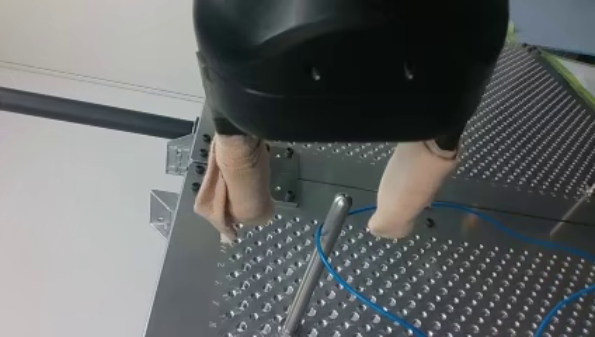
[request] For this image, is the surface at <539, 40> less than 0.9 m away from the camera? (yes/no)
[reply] no
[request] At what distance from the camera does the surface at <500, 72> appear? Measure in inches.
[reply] Depth: 37.8 in.
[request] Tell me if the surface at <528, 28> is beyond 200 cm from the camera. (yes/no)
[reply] no
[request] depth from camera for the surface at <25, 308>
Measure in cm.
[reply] It's roughly 102.6 cm from the lens.
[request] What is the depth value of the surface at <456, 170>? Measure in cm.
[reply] Its depth is about 61.0 cm.
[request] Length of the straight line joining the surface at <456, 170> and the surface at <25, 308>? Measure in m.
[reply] Looks like 1.029 m.
